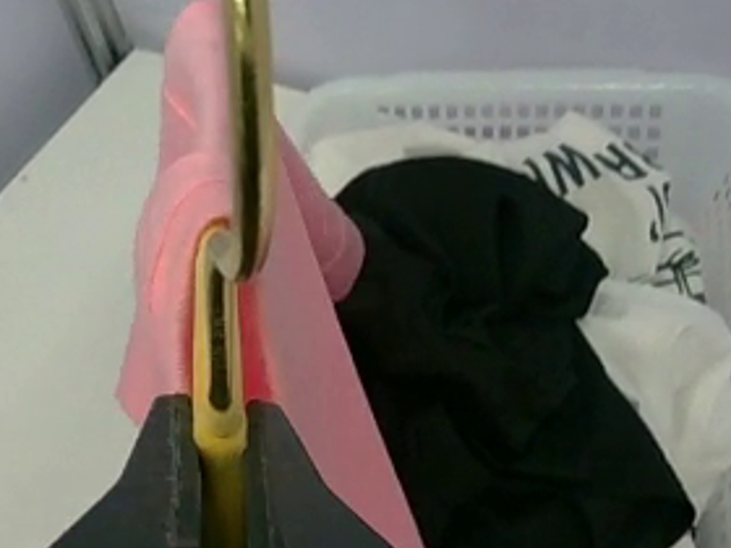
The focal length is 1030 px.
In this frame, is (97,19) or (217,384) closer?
(217,384)

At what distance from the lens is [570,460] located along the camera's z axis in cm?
40.7

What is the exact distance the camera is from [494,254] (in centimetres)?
43.9

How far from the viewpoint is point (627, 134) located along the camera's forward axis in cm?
60.6

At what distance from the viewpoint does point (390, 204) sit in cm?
46.8

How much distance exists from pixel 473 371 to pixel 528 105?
9.74 inches

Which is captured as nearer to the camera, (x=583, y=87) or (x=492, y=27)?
(x=583, y=87)

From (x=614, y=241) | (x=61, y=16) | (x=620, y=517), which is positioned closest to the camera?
(x=620, y=517)

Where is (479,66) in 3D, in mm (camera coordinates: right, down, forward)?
(73, -135, 686)

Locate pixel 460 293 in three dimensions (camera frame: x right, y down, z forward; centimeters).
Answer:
(3.8, 0.8, 42.9)

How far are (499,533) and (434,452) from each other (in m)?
0.042

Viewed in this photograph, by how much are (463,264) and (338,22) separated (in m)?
0.337

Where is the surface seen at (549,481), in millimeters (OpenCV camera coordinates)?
(70, 80, 404)

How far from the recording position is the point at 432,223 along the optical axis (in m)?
0.451

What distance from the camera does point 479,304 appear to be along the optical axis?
42.8cm

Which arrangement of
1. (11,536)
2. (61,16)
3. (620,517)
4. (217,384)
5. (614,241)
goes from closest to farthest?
(217,384) → (620,517) → (614,241) → (11,536) → (61,16)

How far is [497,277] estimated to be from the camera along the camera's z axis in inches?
17.10

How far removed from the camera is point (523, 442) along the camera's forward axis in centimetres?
40.1

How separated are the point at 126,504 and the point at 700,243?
19.81 inches

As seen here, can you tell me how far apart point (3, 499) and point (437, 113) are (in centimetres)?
34.8

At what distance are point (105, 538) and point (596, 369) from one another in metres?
0.366

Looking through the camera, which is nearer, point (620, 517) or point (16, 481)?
point (620, 517)

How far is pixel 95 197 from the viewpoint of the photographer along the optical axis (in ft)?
2.452
